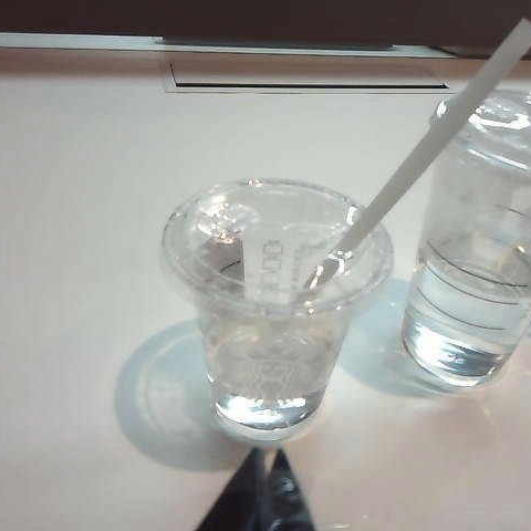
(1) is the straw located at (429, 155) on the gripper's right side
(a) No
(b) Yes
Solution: b
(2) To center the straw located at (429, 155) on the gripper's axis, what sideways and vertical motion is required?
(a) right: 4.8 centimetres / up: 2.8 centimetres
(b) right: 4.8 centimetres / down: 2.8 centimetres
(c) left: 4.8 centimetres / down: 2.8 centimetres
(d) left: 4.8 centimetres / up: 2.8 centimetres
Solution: a
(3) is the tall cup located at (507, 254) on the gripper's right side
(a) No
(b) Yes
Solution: b
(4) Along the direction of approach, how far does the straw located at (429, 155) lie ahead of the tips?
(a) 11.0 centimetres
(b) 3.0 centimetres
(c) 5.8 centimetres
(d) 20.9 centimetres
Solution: a
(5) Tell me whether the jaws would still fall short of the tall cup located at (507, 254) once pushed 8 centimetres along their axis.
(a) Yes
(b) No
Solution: a
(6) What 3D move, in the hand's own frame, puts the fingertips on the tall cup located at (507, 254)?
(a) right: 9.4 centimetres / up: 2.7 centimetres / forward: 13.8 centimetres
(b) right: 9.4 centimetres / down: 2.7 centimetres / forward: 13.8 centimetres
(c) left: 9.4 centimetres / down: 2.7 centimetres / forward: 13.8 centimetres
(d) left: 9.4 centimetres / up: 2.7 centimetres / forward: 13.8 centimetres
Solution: b
